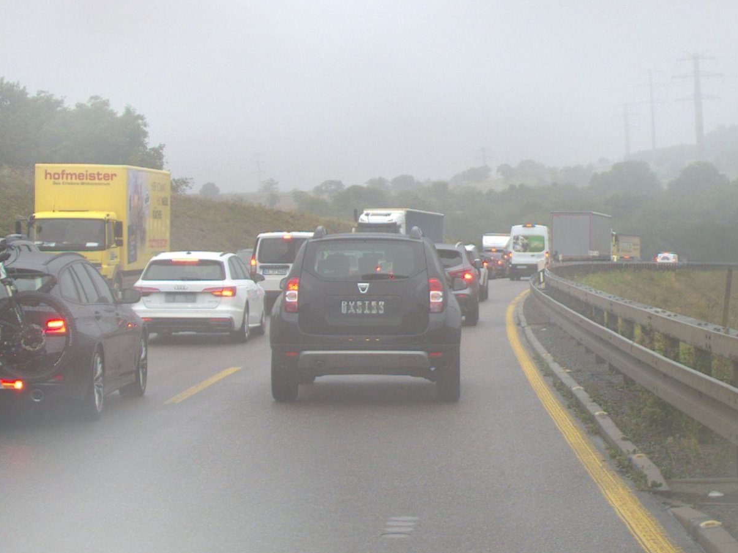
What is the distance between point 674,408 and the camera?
1586 centimetres

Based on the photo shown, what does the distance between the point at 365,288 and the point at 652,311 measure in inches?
148

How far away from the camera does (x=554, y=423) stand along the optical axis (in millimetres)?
16010

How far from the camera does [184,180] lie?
639 inches

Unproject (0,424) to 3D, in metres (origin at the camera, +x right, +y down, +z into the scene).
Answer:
(-2.81, 1.12, 16.04)

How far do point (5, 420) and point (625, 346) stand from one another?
477 centimetres

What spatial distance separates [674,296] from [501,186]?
337cm

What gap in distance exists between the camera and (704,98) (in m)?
15.9

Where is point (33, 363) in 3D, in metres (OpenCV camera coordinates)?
(-2.59, 0.67, 16.23)

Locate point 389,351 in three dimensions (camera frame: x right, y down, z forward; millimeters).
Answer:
(189, 673, 19021)

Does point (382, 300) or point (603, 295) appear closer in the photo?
point (603, 295)

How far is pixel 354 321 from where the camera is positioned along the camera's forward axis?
18877mm

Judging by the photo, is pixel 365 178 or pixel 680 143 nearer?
pixel 680 143

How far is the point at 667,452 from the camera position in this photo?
617 inches

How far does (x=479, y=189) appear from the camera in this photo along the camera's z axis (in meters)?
16.0

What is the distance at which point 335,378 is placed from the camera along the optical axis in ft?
62.9

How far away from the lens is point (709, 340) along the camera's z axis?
15.8 m

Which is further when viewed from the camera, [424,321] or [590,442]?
[424,321]

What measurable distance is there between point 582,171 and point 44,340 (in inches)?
170

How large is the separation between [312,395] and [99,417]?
3.64 metres

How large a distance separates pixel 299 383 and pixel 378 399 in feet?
2.40
